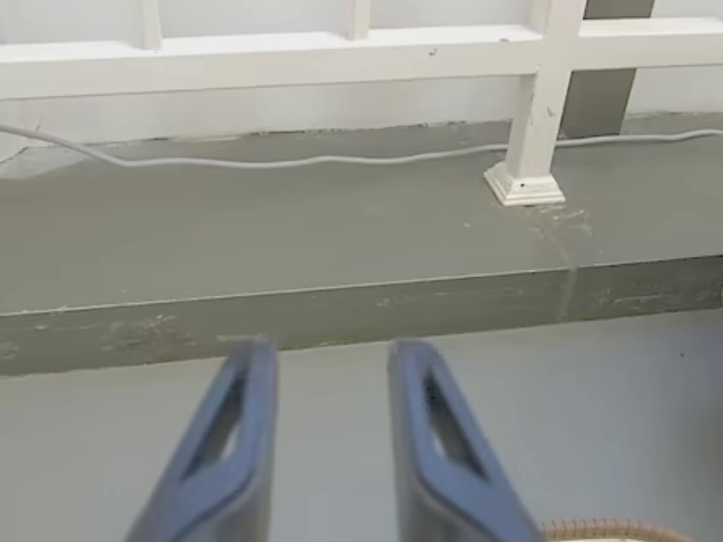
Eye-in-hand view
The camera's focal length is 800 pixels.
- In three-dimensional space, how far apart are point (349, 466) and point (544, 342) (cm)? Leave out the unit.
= 25.5
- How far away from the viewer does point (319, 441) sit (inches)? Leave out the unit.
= 27.1
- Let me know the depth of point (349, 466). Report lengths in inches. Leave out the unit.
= 26.4
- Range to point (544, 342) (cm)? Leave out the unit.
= 80.9
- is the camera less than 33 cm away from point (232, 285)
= No
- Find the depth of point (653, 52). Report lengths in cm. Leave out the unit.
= 81.8
